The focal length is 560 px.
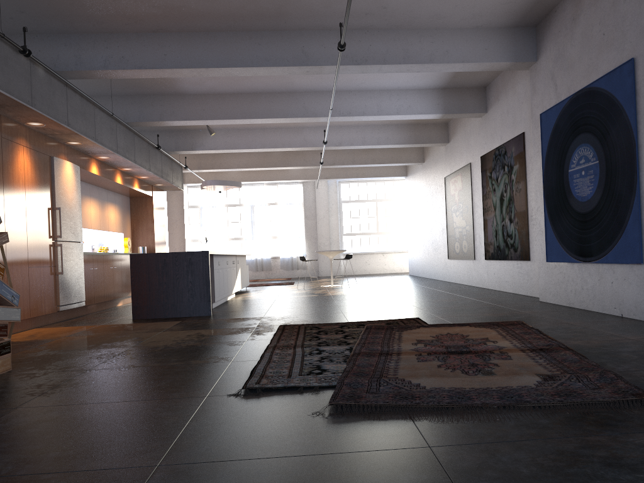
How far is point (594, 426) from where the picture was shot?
8.12 ft

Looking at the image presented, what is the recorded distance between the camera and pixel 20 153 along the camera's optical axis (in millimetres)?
7266

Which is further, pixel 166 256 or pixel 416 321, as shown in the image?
pixel 166 256

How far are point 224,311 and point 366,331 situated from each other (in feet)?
12.5

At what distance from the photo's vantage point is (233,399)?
3.22 metres

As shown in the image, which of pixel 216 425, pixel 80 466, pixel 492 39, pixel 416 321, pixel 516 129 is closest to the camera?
pixel 80 466

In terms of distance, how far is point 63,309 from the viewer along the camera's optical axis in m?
8.26

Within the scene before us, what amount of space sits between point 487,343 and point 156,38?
20.0ft

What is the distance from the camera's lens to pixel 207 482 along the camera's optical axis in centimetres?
203

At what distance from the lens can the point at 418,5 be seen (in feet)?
23.4

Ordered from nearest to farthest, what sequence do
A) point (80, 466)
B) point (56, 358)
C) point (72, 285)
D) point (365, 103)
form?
point (80, 466)
point (56, 358)
point (72, 285)
point (365, 103)

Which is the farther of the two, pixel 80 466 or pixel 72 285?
pixel 72 285

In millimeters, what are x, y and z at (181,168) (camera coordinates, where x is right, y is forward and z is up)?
(-4322, 14644, 2230)

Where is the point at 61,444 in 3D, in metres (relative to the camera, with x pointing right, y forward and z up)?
(-1.30, 2.55, -0.87)

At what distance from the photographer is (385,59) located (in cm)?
786

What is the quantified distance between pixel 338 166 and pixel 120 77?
9.24 metres

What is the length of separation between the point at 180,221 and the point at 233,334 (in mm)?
13756

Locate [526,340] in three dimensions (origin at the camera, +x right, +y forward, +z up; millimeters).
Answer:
(1515, 4659, -727)

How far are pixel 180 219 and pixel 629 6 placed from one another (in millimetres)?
15730

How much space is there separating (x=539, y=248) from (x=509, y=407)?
5807 millimetres

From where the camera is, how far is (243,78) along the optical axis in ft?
31.9

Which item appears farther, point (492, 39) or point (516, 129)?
point (516, 129)

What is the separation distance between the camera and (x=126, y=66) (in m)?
7.60
